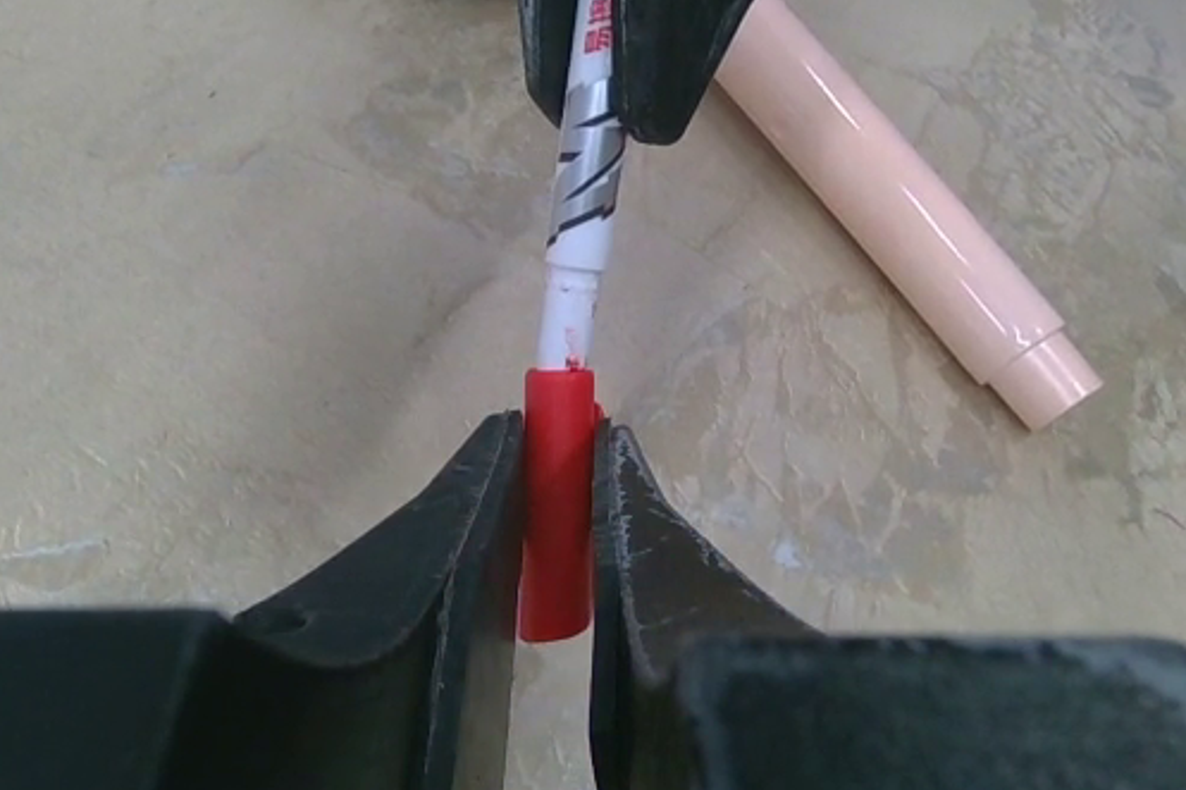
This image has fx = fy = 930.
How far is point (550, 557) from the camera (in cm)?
13.8
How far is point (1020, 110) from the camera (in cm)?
38.2
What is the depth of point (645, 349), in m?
0.269
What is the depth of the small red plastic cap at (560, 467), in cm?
14.2
